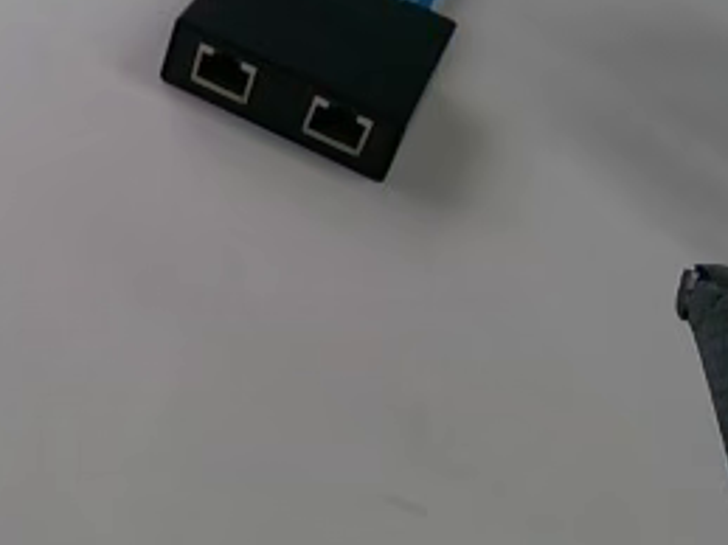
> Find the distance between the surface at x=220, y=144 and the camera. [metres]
Close to 0.230 m.
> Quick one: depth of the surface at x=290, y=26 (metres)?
I'd estimate 0.241 m.
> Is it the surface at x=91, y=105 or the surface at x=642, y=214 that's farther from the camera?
The surface at x=642, y=214 is more distant.
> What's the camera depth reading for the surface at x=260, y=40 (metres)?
0.233 m from the camera.
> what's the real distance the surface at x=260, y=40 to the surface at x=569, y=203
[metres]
Around 0.077 m.
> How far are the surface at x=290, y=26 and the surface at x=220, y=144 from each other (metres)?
Just about 0.033 m.
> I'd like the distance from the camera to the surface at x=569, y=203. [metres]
Estimated at 0.253 m.
